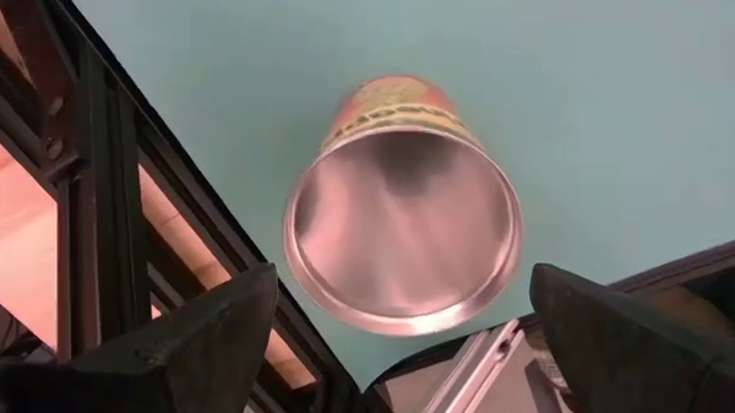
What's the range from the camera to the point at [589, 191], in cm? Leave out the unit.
20.7
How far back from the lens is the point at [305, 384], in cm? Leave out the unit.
25.5
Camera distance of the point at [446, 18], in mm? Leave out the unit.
173
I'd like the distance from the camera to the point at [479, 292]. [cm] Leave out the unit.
11.5
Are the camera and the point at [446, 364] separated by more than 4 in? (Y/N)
Y
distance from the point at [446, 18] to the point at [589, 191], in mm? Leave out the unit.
116
